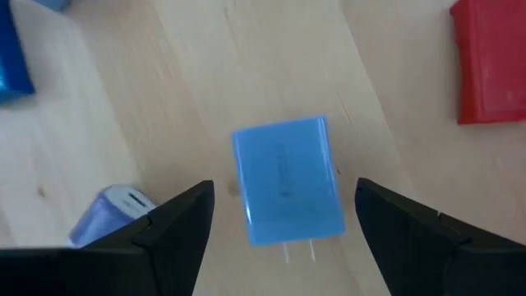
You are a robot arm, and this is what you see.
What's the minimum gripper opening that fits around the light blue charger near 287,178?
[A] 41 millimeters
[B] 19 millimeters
A
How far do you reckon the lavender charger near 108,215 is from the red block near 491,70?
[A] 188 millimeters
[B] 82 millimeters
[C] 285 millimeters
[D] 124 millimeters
A
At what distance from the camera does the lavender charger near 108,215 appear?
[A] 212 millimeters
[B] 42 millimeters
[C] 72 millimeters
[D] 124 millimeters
D
